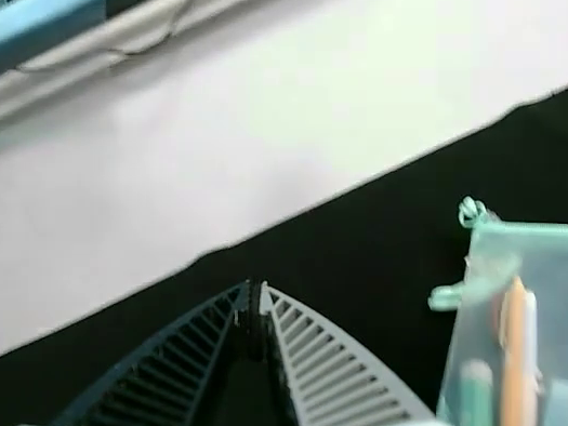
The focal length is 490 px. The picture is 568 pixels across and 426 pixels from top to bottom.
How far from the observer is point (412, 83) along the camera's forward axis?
0.551 m

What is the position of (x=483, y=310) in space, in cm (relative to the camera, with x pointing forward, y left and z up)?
(34.1, -13.8, -6.8)

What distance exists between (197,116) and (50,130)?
15.1 cm

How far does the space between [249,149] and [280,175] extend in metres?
0.046

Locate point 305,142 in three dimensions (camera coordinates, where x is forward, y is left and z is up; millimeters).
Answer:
(555, -24, 80)

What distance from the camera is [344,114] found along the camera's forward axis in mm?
551

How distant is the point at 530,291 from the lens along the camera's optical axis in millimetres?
339

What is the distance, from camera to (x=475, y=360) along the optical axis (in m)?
0.315

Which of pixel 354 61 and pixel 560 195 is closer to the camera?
pixel 560 195

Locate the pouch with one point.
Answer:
[557, 343]

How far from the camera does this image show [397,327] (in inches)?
14.08

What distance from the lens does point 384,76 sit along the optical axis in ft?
1.789

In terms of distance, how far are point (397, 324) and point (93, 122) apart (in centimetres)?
36.7

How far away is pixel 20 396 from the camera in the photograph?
44.7 cm

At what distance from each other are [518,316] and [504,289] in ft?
0.100

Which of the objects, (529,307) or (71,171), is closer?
(529,307)

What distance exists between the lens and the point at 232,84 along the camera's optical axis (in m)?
0.525
